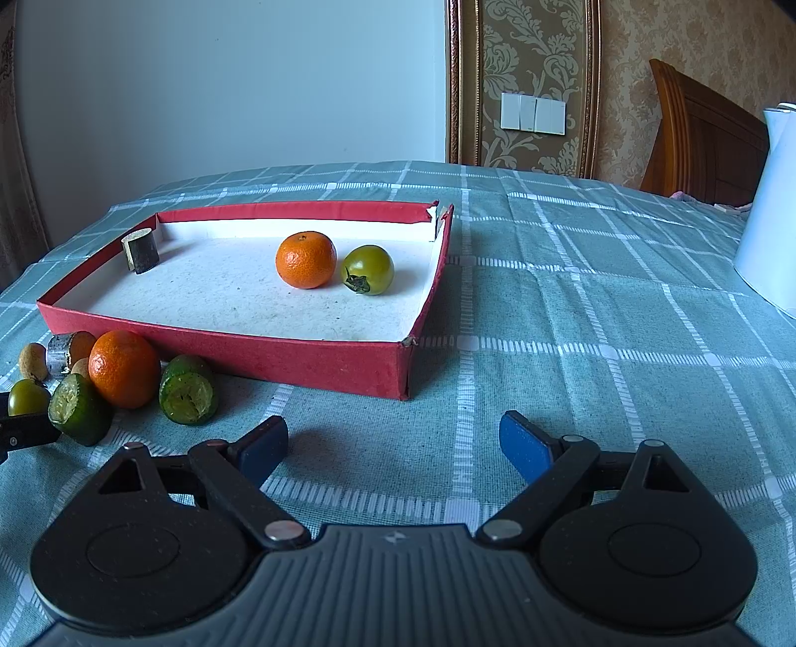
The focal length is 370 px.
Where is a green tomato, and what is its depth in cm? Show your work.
Pixel: (368, 270)
Endpoints: (341, 269), (394, 269)
Size in the image = 394 − 341 = 53 px
Physical size ≈ 3.4 cm
Depth = focal length × physical size / size in the image = 370 × 3.4 / 53 = 23.7 cm
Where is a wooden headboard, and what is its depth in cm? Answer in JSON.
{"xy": [692, 160], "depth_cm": 70.9}
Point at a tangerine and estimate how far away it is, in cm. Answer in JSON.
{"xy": [305, 255], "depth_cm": 23.7}
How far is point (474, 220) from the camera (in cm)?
36.0
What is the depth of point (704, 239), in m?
0.368
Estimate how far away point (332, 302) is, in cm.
24.0
